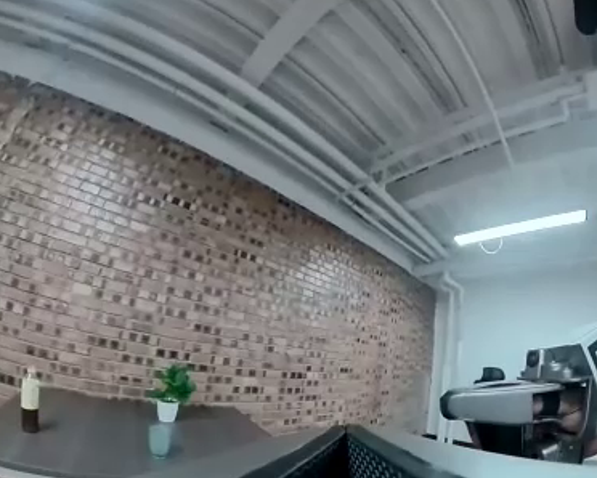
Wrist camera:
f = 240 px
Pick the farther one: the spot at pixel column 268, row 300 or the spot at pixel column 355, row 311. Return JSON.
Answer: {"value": "spot at pixel column 355, row 311"}
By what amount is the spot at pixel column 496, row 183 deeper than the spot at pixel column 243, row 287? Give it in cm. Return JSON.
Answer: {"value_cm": 28}
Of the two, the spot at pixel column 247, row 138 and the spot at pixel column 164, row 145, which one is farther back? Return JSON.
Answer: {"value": "spot at pixel column 247, row 138"}
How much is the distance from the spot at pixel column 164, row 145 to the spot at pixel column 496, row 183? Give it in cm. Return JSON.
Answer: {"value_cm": 277}
